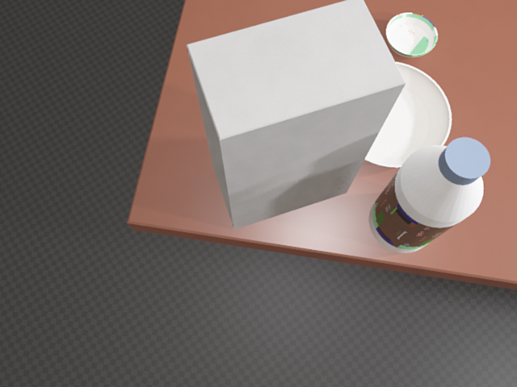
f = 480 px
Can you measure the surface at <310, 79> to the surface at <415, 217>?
0.147 meters
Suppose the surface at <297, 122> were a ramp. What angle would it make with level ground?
90 degrees
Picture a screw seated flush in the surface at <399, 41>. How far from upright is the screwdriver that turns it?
0 degrees
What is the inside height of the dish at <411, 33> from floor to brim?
0.011 meters
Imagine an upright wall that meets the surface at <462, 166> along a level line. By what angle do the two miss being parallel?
90 degrees
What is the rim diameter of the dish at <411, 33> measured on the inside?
0.053 meters
